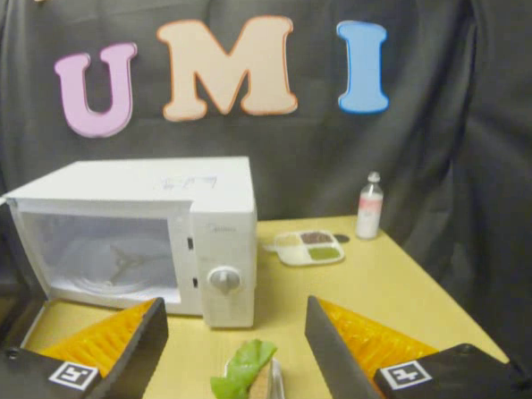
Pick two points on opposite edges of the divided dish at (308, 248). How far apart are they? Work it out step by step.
Actual span ≈ 18.7 cm
Edges: (268, 250), (342, 246)
Span in the image = √((342 − 268)² + (250 − 246)²) = 74 px
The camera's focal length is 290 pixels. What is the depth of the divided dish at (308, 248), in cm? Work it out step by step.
Depth = focal length × actual span / span in the image = 290 × 18.7 / 74 = 73.3 cm
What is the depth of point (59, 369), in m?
0.061
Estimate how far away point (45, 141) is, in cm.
76.2
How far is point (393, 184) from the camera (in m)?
0.872
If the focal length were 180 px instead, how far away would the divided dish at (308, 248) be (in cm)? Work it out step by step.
Depth = focal length × actual span / span in the image = 180 × 18.7 / 74 = 45.5 cm
